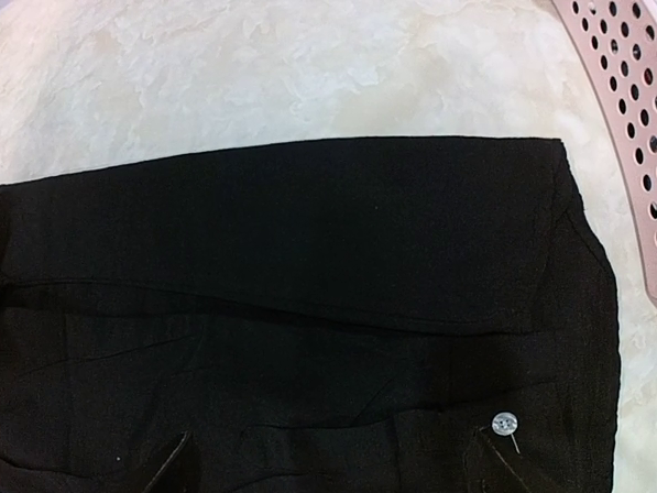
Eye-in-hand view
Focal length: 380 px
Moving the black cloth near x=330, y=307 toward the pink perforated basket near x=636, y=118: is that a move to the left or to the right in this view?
right
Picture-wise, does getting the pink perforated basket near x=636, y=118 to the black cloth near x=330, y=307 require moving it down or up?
down
